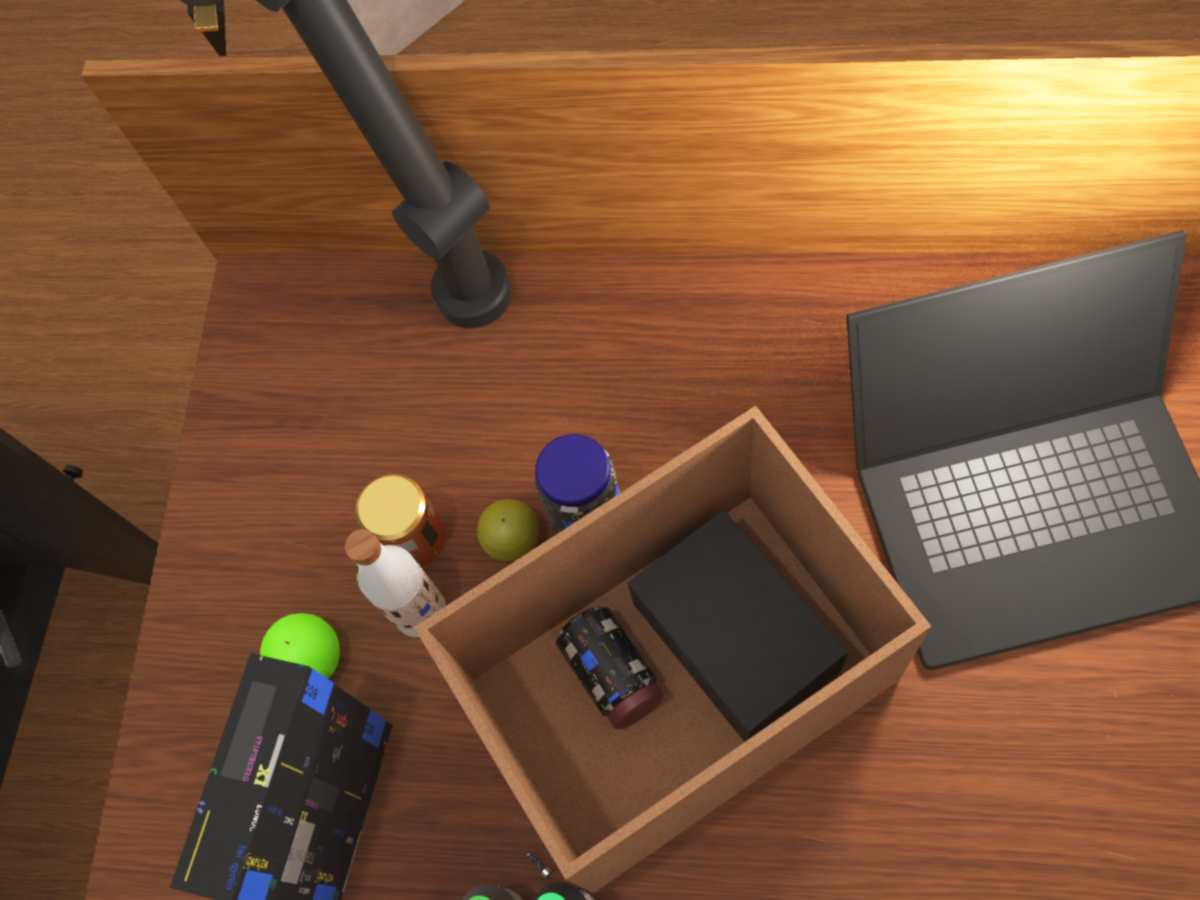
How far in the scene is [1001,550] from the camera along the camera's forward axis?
1.298 metres

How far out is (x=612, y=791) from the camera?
49.32 inches

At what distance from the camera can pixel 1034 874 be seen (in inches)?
46.68

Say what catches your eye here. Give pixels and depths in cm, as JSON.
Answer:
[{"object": "can", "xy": [401, 517], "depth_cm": 127.7}, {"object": "bottle", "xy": [393, 582], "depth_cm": 119.5}]

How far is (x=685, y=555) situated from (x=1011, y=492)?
0.368 meters

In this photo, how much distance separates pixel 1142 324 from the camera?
127.7 centimetres

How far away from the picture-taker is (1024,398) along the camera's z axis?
4.325 ft

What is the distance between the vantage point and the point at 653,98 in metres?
1.229

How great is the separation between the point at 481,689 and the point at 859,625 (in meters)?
0.403

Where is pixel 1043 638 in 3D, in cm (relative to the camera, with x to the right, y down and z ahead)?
(45.6, 19.4, 126.0)

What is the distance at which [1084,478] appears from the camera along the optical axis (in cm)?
132.1

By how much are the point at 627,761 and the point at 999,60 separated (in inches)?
30.57

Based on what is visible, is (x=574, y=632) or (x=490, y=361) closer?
(x=574, y=632)

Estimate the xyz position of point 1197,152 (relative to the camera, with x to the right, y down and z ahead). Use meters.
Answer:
(0.612, -0.305, 1.255)

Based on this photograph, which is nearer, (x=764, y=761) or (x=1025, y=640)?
(x=764, y=761)

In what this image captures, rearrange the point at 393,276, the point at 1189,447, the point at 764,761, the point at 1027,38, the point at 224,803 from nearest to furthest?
the point at 224,803 < the point at 764,761 < the point at 1189,447 < the point at 393,276 < the point at 1027,38

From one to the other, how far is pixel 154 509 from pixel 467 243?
3.934ft

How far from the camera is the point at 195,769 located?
1.308 metres
